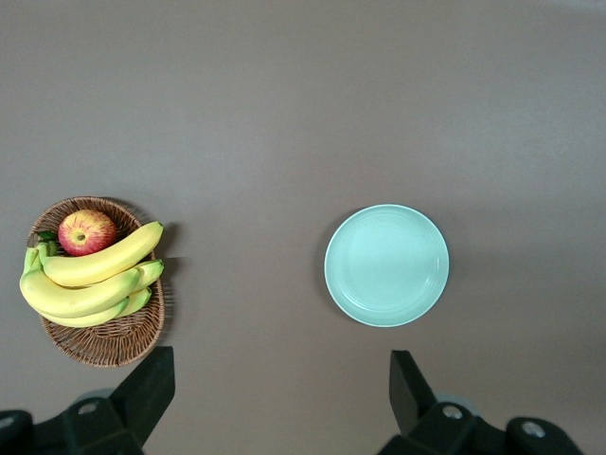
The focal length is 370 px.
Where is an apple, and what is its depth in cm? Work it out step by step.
Location: (85, 231)
Edge pixels: (78, 210), (94, 252)
Apparent span = sqrt((94 - 78)^2 + (252 - 210)^2) = 45 px
Physical span ≈ 6.5 cm
Distance = focal length * physical span / apparent span = 370 * 6.5 / 45 = 53.4 cm
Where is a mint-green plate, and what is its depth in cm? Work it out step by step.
Location: (386, 264)
Edge pixels: (324, 265), (449, 265)
Apparent span = 449 - 324 = 125 px
Physical span ≈ 20.0 cm
Distance = focal length * physical span / apparent span = 370 * 20.0 / 125 = 59.2 cm
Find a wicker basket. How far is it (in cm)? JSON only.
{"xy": [105, 345], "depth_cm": 61.3}
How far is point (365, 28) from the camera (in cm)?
56.4
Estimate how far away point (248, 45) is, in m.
0.57
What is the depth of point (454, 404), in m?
0.11
